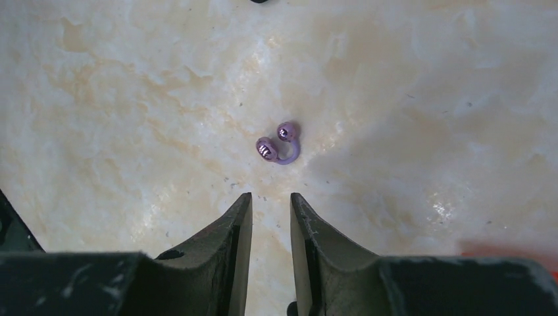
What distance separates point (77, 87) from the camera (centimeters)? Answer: It's 27.2 centimeters away.
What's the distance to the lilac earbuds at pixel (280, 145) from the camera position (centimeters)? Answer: About 19.8 centimeters.
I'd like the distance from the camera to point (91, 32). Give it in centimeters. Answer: Somewhere near 25.3 centimeters.
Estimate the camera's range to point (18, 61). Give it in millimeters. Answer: The camera is 302 millimeters from point (18, 61).
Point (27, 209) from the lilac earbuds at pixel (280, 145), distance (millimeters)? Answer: approx 346 millimeters
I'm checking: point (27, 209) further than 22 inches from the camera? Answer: No
